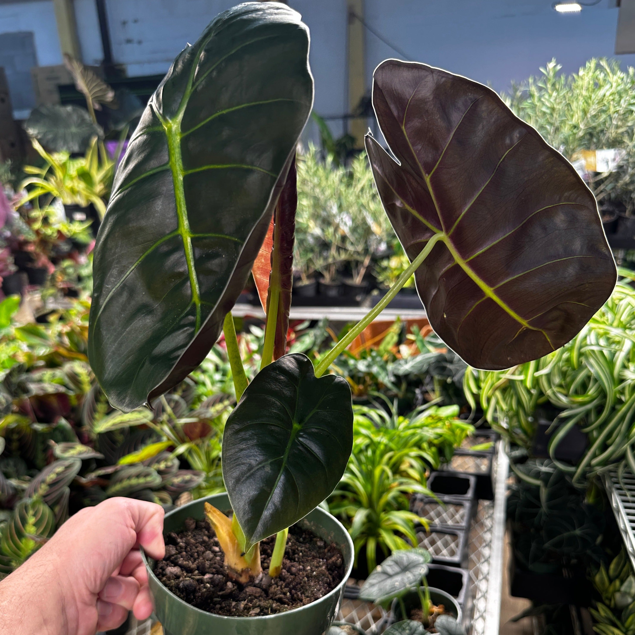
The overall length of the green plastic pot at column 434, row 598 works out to 8.0 cm.
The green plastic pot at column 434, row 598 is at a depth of 98.3 cm.
